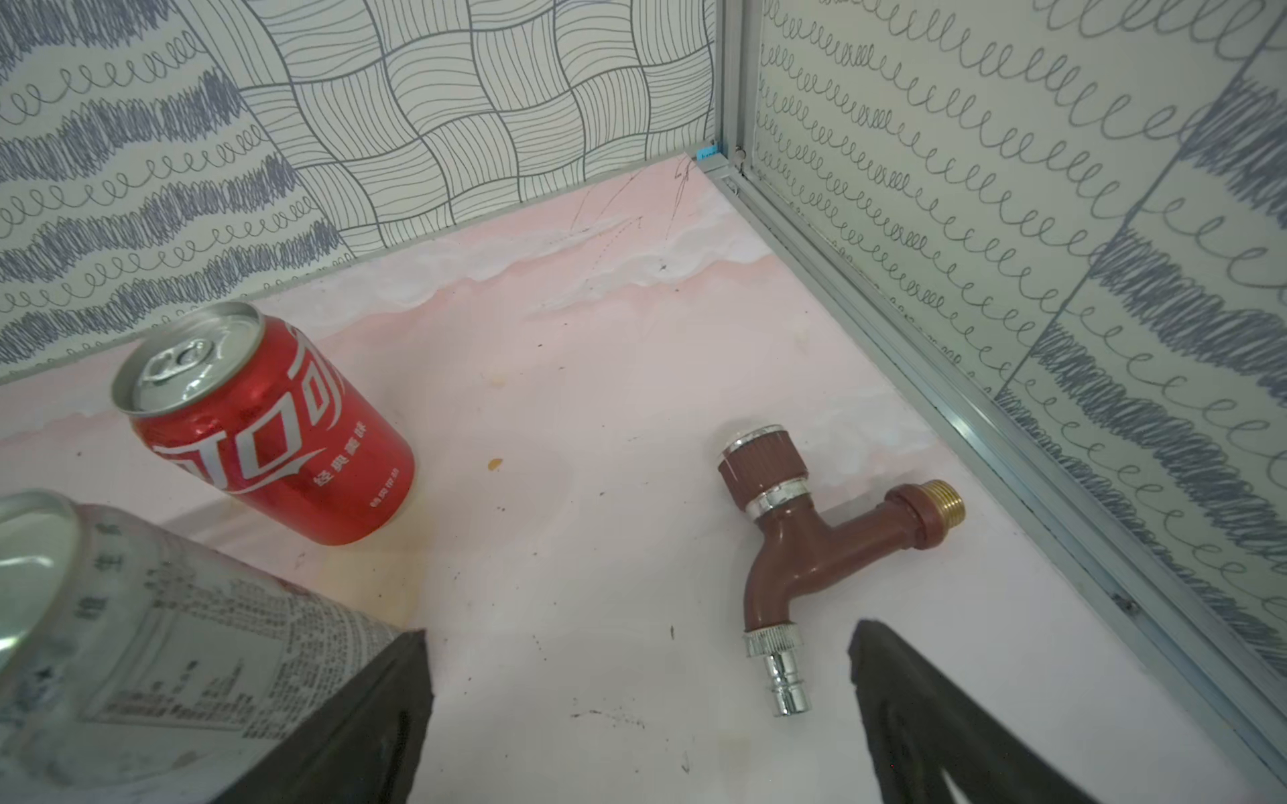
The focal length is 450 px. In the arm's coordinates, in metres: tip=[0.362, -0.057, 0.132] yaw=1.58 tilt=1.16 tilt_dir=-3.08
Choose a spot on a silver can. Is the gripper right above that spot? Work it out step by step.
Silver can: pixel (171, 657)
Going straight down, the gripper lands at: (674, 719)
Error right in the image ≈ -0.108 m
Error up in the image ≈ 0.000 m
Image right, in the arm's axes = (cos(yaw), sin(yaw)) = (cos(1.58), sin(1.58)) = (-0.009, 1.000)
Image up, in the arm's axes = (-sin(yaw), cos(yaw)) = (-1.000, -0.009)
Move = error right · image right + error up · image up = -0.108 · (-0.009, 1.000) + 0.000 · (-1.000, -0.009) = (0.001, -0.108) m
New position = tip + move = (0.362, -0.057) + (0.001, -0.108) = (0.363, -0.165) m
Distance to move = √(0.001² + (-0.108)²) = 0.108 m
Lined up (within 0.02 m)? 0.108 ≥ 0.02, so no
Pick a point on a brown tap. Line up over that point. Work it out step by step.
Brown tap: pixel (811, 554)
Going straight down, the gripper lands at: (674, 719)
Error right in the image ≈ 0.062 m
Error up in the image ≈ 0.052 m
Image right, in the arm's axes = (cos(yaw), sin(yaw)) = (cos(1.58), sin(1.58)) = (-0.009, 1.000)
Image up, in the arm's axes = (-sin(yaw), cos(yaw)) = (-1.000, -0.009)
Move = error right · image right + error up · image up = 0.062 · (-0.009, 1.000) + 0.052 · (-1.000, -0.009) = (-0.053, 0.062) m
New position = tip + move = (0.362, -0.057) + (-0.053, 0.062) = (0.309, 0.005) m
Distance to move = √((-0.053)² + 0.062²) = 0.082 m
Already lined up (within 0.02 m)? 0.082 ≥ 0.02, so no
